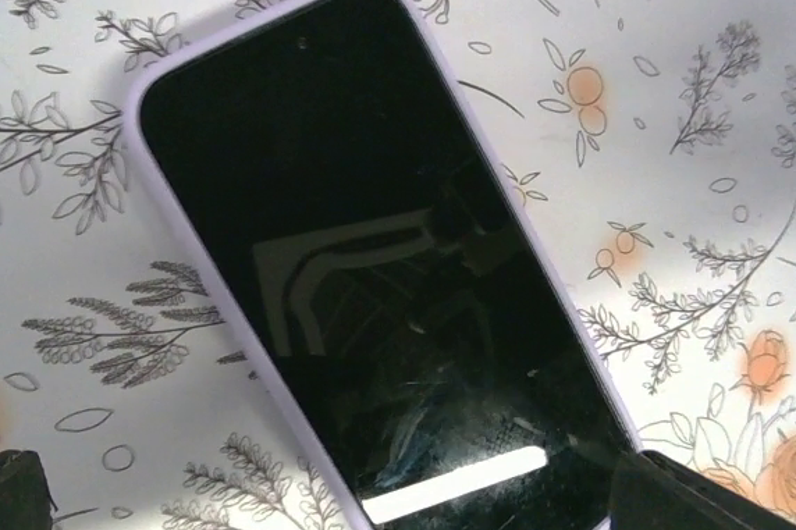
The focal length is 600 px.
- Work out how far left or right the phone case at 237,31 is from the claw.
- Left 2.1 centimetres.
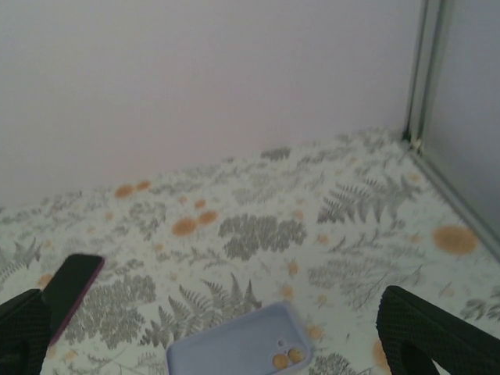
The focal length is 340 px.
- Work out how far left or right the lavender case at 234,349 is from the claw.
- Right 2.0 centimetres.
